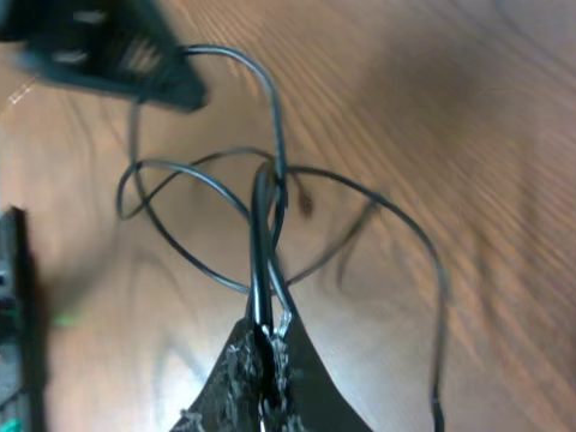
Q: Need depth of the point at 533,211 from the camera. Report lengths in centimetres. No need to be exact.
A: The camera is 29cm from the point at 533,211.
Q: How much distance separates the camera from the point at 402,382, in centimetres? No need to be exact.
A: 28cm or so.
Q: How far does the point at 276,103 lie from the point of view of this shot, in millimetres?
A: Depth: 450mm.
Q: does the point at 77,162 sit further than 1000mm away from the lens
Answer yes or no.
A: no
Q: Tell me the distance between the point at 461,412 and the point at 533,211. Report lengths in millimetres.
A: It comes to 150mm.
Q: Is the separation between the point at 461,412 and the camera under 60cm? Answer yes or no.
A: yes
